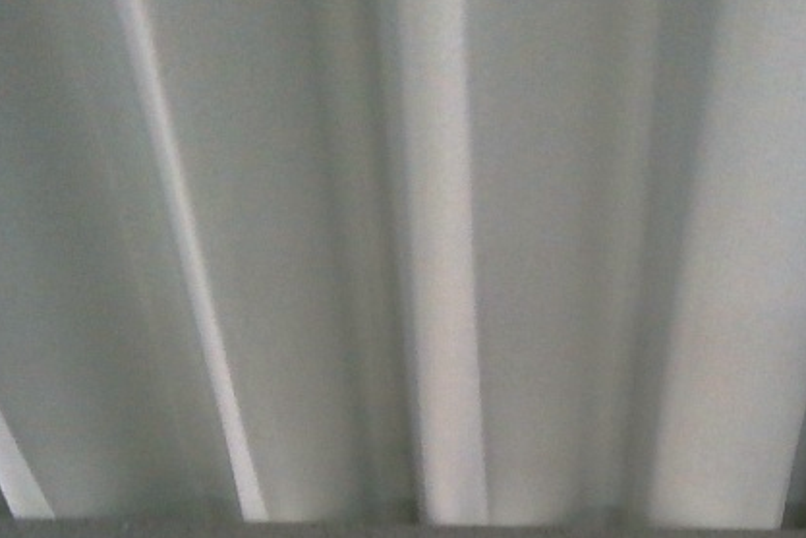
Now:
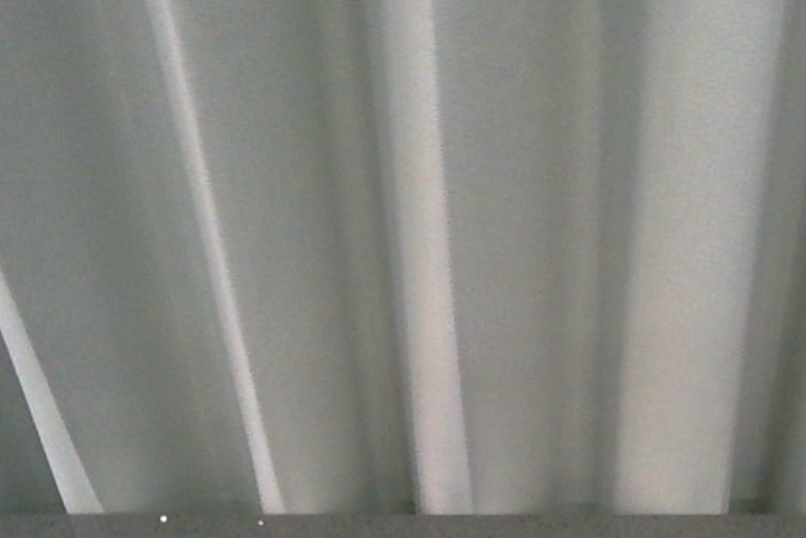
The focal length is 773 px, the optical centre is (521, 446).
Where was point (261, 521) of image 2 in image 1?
[241, 531]
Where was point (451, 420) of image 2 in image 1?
[465, 420]
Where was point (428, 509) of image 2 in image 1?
[435, 519]
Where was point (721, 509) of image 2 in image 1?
[774, 524]
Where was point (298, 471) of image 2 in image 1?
[284, 474]
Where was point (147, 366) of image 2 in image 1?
[105, 349]
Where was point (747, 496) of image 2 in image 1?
[799, 506]
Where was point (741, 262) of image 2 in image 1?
out of view
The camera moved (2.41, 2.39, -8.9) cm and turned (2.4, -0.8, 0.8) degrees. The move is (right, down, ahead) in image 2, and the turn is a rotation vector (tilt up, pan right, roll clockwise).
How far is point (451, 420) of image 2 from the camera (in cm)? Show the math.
Match in image 1: (465, 420)
Lens distortion: small
Without the rotation = (465, 420) rotated by (-2.4, 0.8, -0.8) degrees = (476, 453)
Shift in y = 453 - 420 = 33 px
Pixels from centre = 453 - 446 = 7 px
Depth = (focal length * move down - pixels from centre * move ahead) / shift = (773 * 2.39 - 7 * (-8.9)) / 33 = (1847.47 - (-62.3)) / 33 = 1909.77 / 33 = 57.9 cm
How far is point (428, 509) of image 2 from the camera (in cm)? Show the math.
Match in image 1: (435, 519)
Lens distortion: small
Without the rotation = (435, 519) rotated by (-2.4, 0.8, -0.8) degrees = (447, 553)
Shift in y = 553 - 509 = 44 px
Pixels from centre = 553 - 446 = 107 px
Depth = (focal length * move down - pixels from centre * move ahead) / shift = (773 * 2.39 - 107 * (-8.9)) / 44 = (1847.47 - (-952.3)) / 44 = 2799.77 / 44 = 63.6 cm
